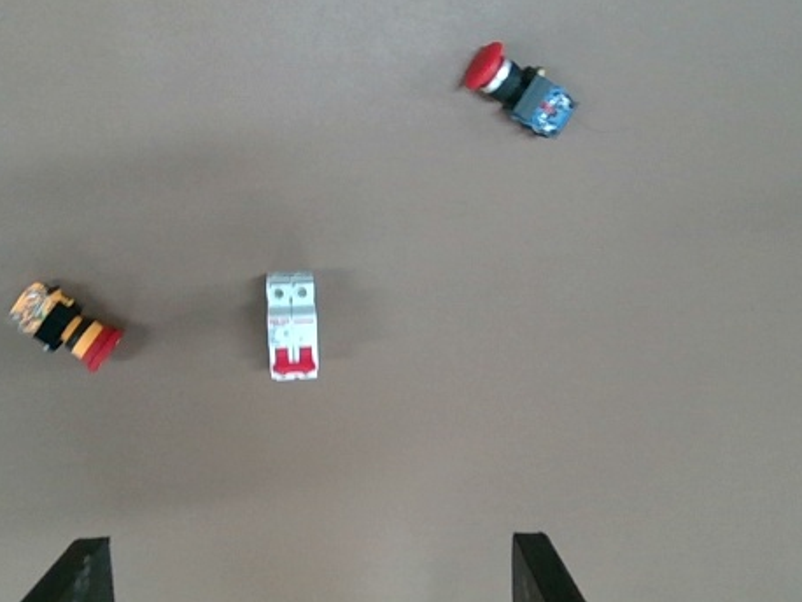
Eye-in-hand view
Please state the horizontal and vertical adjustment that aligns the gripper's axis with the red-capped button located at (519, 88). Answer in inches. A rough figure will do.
To center the red-capped button located at (519, 88) on the tool axis, the gripper moves 5 in right and 7 in up.

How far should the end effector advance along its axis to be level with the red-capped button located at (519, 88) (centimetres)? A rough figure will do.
35 cm forward.

